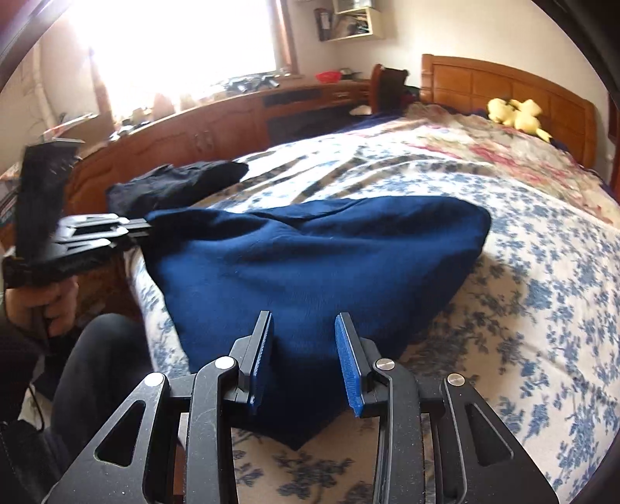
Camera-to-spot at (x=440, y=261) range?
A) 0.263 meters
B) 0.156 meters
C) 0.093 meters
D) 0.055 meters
B)
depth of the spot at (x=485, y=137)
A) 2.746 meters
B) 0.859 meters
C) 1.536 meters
B)
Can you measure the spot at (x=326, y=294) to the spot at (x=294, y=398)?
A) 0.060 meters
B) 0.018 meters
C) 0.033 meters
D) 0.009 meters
A)
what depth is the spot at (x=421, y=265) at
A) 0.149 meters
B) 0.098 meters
A)
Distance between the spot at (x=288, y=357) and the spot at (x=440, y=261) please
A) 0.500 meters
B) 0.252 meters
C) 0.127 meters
C)
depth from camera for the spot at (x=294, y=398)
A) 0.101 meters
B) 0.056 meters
A)
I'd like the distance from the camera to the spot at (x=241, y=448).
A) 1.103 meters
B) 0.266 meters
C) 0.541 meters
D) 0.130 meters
D)
